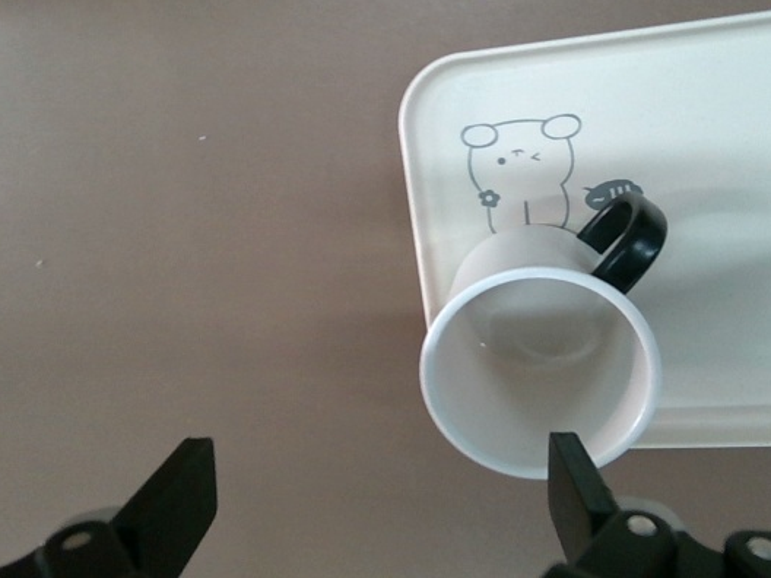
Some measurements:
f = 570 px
If the gripper slid straight sideways into the black handle at (631, 221), which side of the black handle at (631, 221), as the camera sees it, would take the hit, right or left?
Answer: left
If I flick the tray at (742, 121) sideways toward whichever left-or-right border of the image is closest, does it go left or right?
Answer: right
From the camera's perspective, if the gripper moves sideways to knock the cup at (538, 345) aside, is the gripper side closest to the cup at (538, 345) its left or right?
Answer: right
